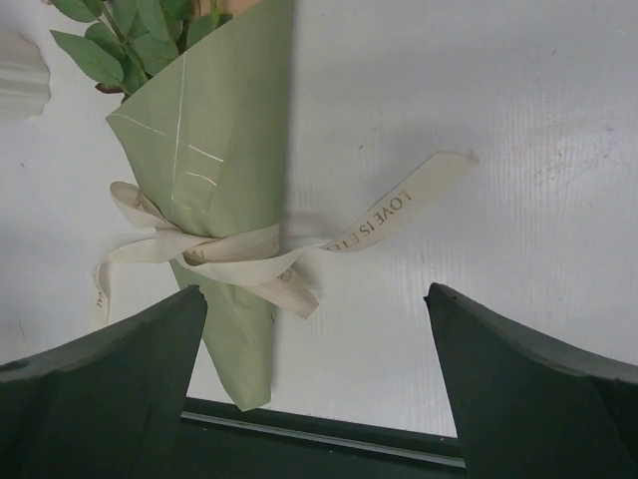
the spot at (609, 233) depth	26 centimeters
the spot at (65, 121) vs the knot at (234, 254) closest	the knot at (234, 254)
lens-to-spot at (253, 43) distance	25 centimeters
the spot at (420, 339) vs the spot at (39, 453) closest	the spot at (39, 453)
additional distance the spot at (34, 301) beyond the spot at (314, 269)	14 centimeters
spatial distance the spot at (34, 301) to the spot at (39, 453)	52 centimeters
